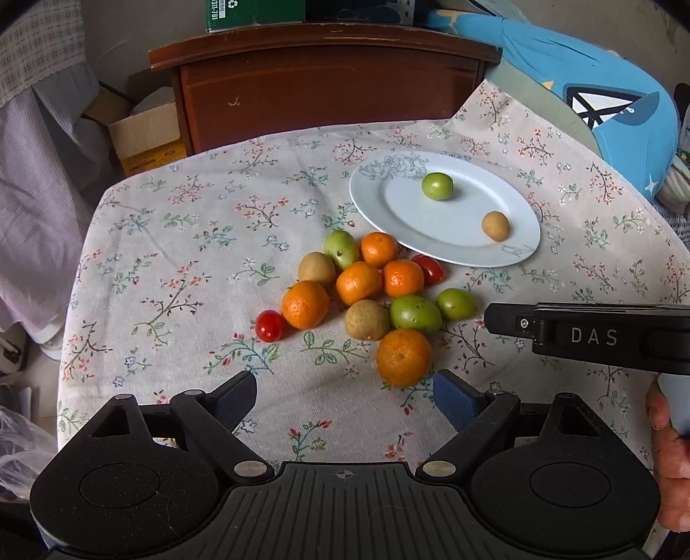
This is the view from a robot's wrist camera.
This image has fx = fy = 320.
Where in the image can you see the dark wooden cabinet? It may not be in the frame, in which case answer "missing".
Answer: (x=327, y=86)
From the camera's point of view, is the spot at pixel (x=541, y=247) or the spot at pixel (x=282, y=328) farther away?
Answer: The spot at pixel (x=541, y=247), it's more distant.
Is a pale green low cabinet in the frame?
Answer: no
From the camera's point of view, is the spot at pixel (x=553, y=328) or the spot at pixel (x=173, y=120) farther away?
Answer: It's the spot at pixel (x=173, y=120).
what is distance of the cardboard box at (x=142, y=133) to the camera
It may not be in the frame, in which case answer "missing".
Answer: 39.1 centimeters or so.
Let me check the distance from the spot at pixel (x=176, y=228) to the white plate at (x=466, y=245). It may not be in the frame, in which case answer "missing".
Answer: It's about 27.1 centimeters.
